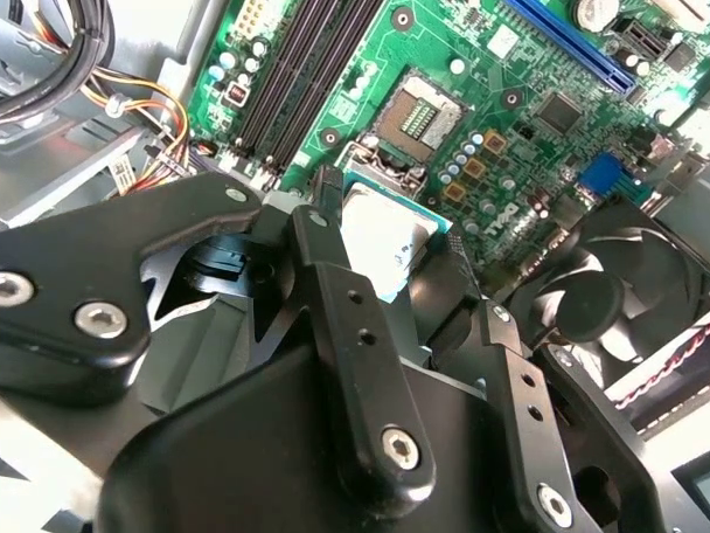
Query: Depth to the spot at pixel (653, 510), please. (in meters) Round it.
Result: I'd say 0.08 m.
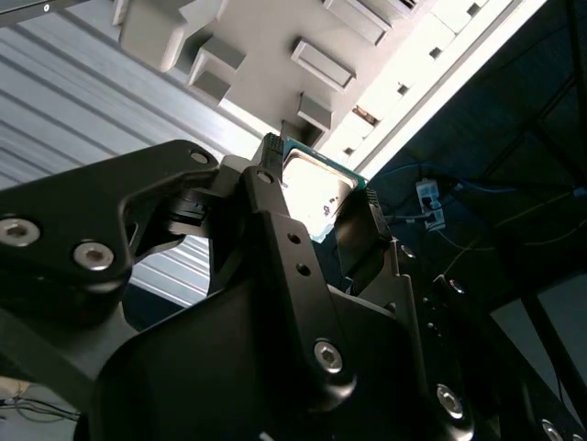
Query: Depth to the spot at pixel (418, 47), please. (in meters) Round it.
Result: I'd say 0.31 m.
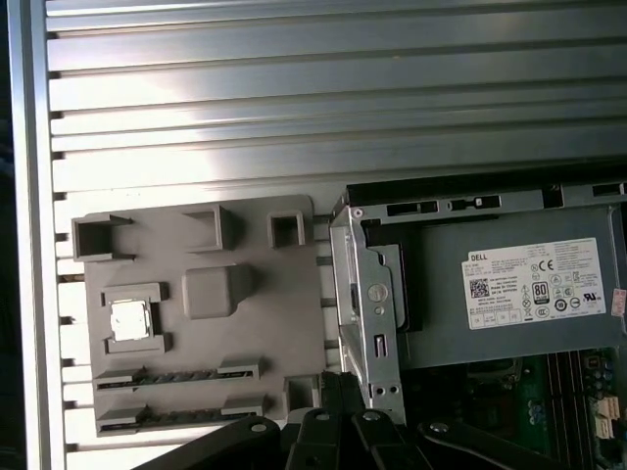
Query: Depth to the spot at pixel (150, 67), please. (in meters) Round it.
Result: I'd say 0.38 m.
